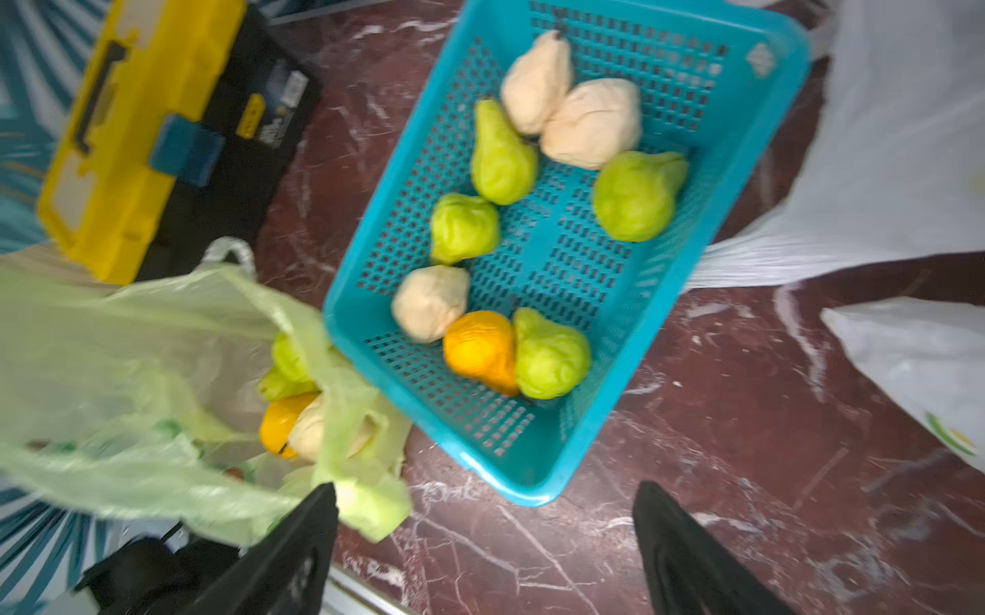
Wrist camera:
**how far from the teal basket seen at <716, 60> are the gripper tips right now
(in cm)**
31.5 centimeters in a straight line.

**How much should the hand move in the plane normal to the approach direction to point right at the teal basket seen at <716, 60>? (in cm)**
Go 16.7 centimeters to the right and 12.3 centimeters up.

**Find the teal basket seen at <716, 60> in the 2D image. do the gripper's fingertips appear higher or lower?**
In the 2D image, the gripper's fingertips appear lower than the teal basket seen at <716, 60>.

